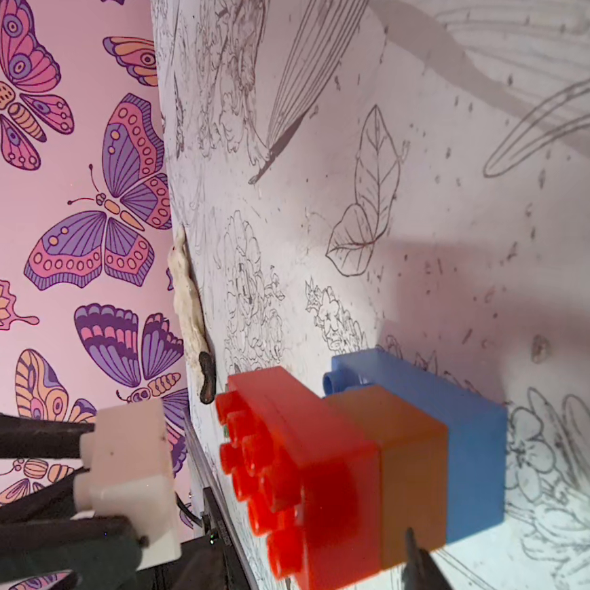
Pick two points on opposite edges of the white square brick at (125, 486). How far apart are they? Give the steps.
True span ≈ 2.6 cm
Opposite edges: (74, 495), (174, 479)
Span in pixels = √((174 − 74)² + (495 − 479)²) = 101 px
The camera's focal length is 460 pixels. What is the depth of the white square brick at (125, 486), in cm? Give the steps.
Distance from the camera = focal length × true span / span in pixels = 460 × 2.6 / 101 = 11.8 cm
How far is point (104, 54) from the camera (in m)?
0.65
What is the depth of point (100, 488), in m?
0.12
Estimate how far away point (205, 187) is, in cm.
41.6
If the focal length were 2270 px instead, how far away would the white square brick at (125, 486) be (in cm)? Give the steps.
Distance from the camera = focal length × true span / span in pixels = 2270 × 2.6 / 101 = 58.4 cm
